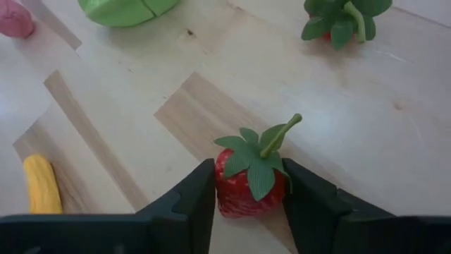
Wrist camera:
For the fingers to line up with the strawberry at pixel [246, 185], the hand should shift 0.3 cm left.
